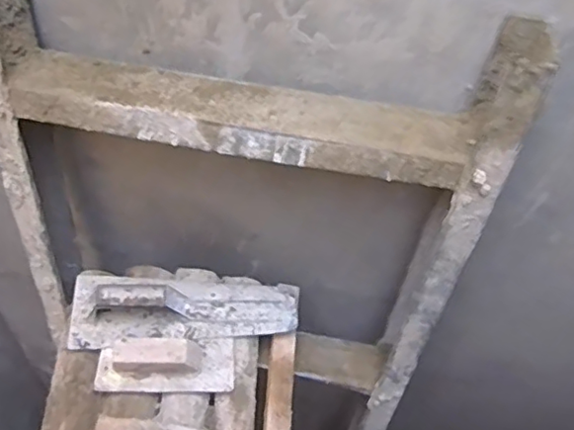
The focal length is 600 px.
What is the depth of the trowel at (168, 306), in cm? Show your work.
Edges: (72, 310), (298, 310)
Physical size ≈ 29.6 cm
Size in the image = 298 - 72 = 226 px
Depth = focal length · physical size / size in the image = 600 · 29.6 / 226 = 78.6 cm
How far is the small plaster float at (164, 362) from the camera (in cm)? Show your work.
Edges: (96, 366), (234, 366)
Physical size ≈ 17.4 cm
Size in the image = 234 - 96 = 138 px
Depth = focal length · physical size / size in the image = 600 · 17.4 / 138 = 75.7 cm
